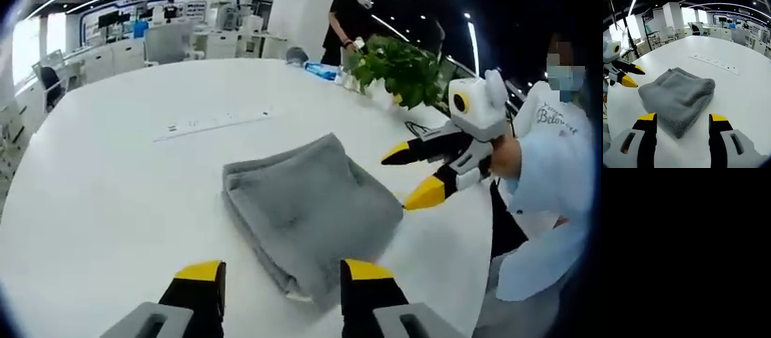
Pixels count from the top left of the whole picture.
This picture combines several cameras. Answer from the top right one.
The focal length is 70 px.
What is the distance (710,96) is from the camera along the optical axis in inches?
7.10

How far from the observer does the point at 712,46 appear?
50.8cm

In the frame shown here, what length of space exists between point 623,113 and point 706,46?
0.66 metres

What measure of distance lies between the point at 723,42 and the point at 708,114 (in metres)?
0.73

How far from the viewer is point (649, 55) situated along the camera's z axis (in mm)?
549

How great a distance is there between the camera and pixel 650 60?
46.2cm

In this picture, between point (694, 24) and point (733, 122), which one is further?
point (694, 24)

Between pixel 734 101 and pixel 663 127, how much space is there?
214mm

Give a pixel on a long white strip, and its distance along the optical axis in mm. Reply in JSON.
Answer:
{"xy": [715, 64], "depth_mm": 334}

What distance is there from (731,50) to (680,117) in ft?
1.83

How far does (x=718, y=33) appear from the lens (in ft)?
6.32

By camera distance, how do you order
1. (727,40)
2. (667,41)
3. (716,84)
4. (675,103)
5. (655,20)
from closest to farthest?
(675,103), (716,84), (727,40), (667,41), (655,20)

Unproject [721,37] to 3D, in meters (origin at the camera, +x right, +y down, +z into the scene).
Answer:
(1.202, -1.558, 1.948)

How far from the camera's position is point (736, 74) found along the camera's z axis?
26.7 cm

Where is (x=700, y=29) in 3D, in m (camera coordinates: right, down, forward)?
(0.531, -1.933, 2.091)

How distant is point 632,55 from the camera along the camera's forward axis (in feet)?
5.20

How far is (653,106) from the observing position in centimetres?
16.7

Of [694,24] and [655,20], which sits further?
[655,20]
